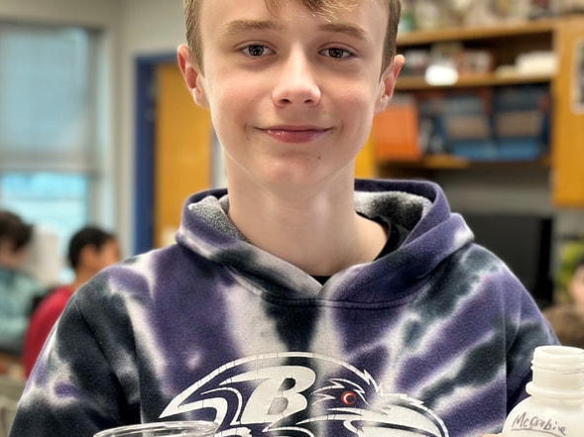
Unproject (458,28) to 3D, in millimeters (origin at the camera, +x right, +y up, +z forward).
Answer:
(1056, 1203, 6998)

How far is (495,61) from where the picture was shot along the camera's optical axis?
6.90 meters

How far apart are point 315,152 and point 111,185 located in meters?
9.52

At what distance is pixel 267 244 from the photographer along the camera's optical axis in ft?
3.72

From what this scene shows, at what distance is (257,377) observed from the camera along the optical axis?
3.49 ft

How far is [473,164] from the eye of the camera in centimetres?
674

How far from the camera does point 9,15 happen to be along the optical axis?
383 inches

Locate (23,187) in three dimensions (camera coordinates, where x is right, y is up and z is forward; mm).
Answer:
(-2447, 276, 10090)

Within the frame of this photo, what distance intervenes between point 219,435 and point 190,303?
0.14 m

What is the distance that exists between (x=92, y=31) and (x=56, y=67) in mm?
507

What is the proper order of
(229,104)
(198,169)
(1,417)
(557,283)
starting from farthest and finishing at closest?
(198,169)
(557,283)
(1,417)
(229,104)

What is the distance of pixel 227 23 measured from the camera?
41.0 inches

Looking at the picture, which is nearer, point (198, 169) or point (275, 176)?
point (275, 176)

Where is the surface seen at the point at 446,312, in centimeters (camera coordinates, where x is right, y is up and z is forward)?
(16, -10, 111)

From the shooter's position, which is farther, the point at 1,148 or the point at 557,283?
the point at 1,148

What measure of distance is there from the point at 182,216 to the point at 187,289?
11 cm

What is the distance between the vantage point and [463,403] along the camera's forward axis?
1070 millimetres

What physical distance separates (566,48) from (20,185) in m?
5.69

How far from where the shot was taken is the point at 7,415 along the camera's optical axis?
3523mm

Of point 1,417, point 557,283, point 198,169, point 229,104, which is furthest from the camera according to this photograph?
point 198,169

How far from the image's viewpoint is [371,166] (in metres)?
7.05

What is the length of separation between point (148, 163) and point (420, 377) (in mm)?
9287

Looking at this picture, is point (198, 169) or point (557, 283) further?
point (198, 169)
